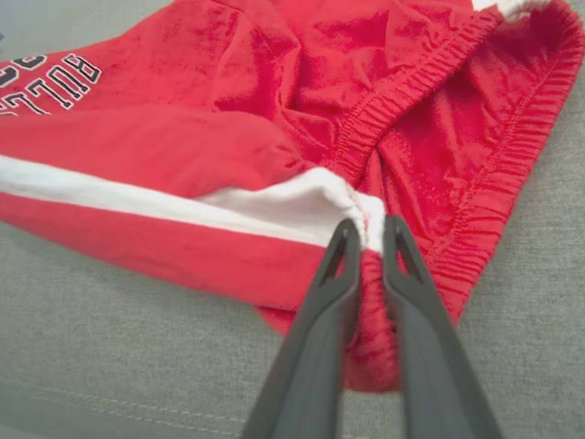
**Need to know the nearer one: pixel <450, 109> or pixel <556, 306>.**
pixel <556, 306>

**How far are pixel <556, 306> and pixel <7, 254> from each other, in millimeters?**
around 305 mm

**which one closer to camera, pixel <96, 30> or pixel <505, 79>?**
pixel <505, 79>

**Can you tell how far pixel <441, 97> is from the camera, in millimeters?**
around 144 mm

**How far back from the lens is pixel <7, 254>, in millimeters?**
around 268 mm

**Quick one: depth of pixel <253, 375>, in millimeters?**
around 158 mm

